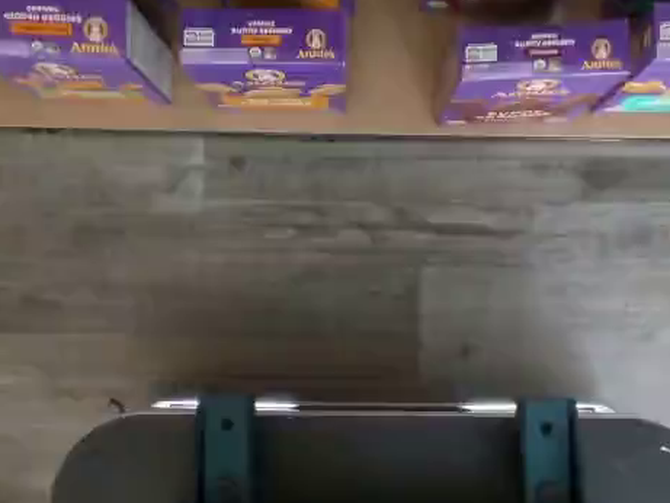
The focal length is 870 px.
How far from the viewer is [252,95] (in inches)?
32.98

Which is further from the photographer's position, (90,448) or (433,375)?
(433,375)

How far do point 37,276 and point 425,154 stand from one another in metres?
0.460

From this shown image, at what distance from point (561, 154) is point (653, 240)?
0.452 feet

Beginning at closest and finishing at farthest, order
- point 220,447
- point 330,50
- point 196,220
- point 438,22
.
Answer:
point 220,447 < point 330,50 < point 438,22 < point 196,220

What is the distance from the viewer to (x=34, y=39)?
73.1 centimetres

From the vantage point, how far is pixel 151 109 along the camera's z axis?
3.036ft

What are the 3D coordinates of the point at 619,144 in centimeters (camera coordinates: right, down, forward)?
(31.5, -11.7, 98.2)

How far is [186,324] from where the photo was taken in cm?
98.7

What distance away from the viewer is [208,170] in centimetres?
99.3

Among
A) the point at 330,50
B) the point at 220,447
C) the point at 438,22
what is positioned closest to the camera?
the point at 220,447

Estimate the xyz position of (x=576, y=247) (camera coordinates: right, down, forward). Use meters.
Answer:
(0.268, -0.004, 0.980)

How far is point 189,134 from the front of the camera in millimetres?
994

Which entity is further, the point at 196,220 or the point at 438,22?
the point at 196,220

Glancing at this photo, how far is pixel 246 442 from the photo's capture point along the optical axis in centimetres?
63.8

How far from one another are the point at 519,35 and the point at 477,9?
6.99 inches

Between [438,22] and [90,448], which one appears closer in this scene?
[90,448]

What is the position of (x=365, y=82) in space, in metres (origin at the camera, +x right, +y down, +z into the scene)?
(0.032, -0.175, 0.915)

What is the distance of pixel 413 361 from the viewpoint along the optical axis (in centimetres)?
98.1

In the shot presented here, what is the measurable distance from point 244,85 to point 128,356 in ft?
1.188

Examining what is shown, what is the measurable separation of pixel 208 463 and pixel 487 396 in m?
0.429

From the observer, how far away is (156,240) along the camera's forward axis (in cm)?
99.1

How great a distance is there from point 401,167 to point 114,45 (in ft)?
1.220
